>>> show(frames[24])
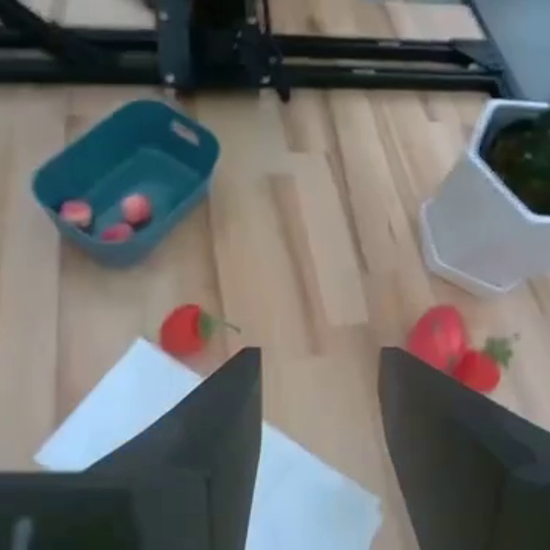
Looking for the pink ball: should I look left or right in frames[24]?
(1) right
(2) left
(2) left
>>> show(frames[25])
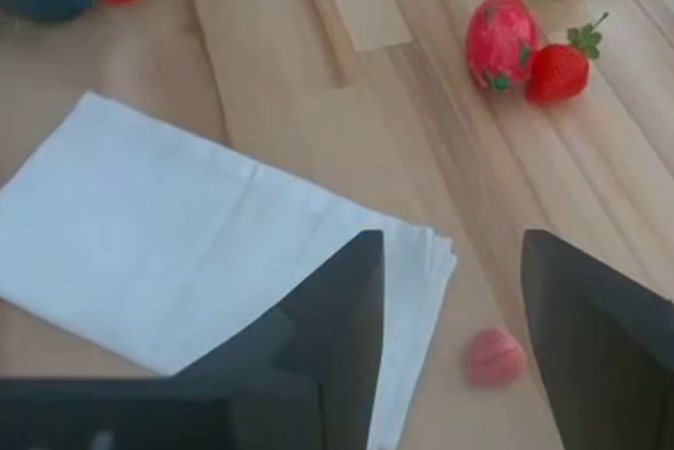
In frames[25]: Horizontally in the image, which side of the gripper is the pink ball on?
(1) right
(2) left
(1) right
